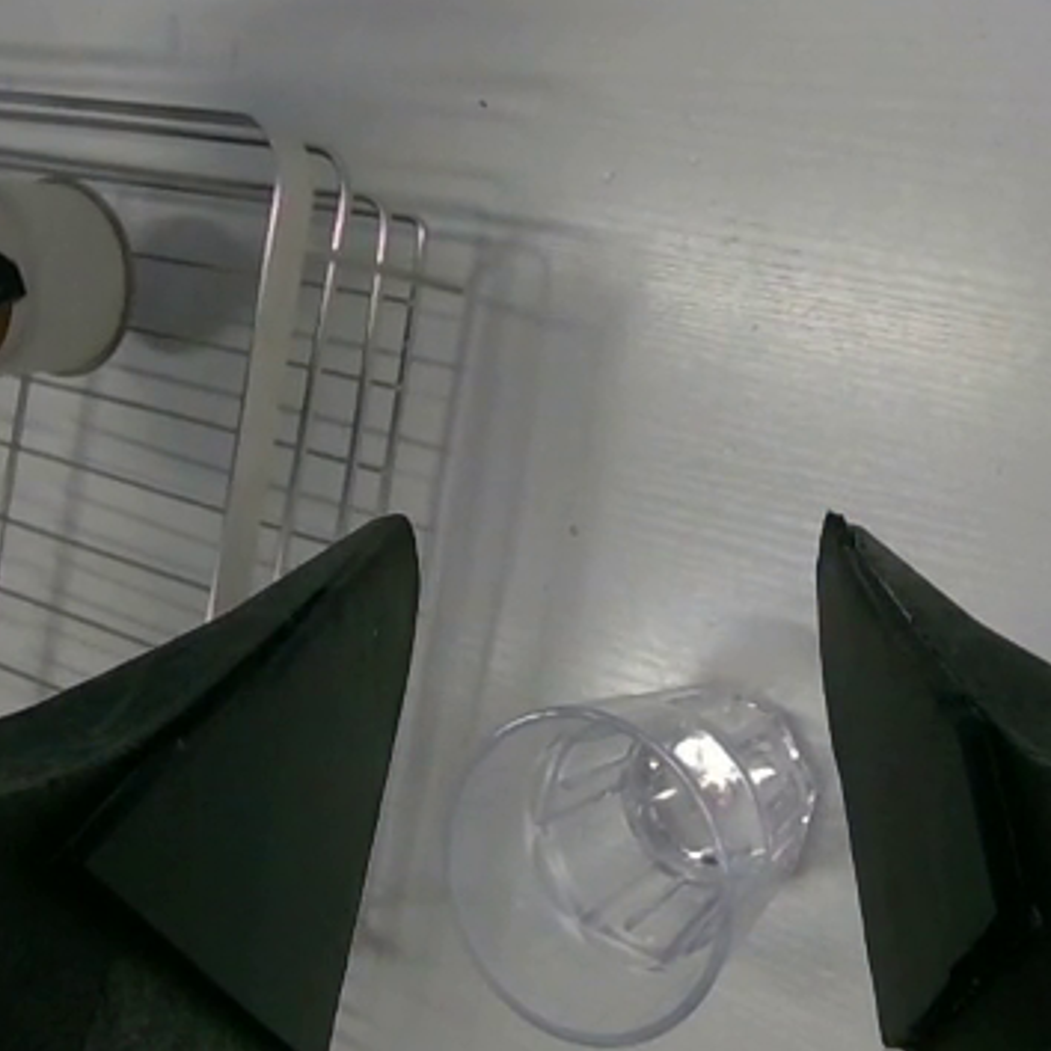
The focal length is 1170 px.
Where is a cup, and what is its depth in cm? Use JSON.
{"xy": [624, 832], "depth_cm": 38.0}
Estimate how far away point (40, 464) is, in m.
0.519
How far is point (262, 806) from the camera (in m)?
0.095
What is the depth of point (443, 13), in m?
0.432
